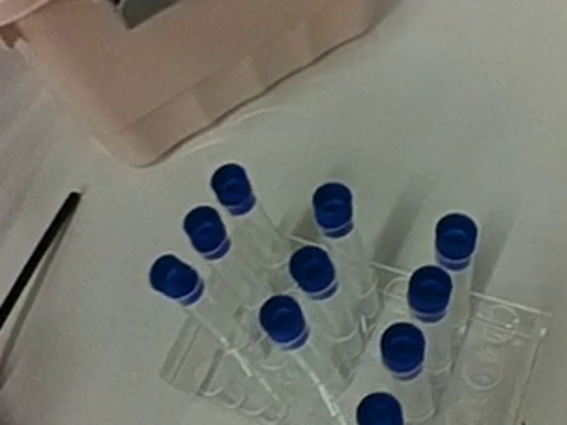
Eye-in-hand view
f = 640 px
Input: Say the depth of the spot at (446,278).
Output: 18.0cm
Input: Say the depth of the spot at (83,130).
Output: 37.2cm
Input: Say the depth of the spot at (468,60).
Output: 33.6cm
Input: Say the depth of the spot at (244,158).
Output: 33.4cm
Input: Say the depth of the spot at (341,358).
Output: 26.4cm
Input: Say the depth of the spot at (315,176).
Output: 31.7cm
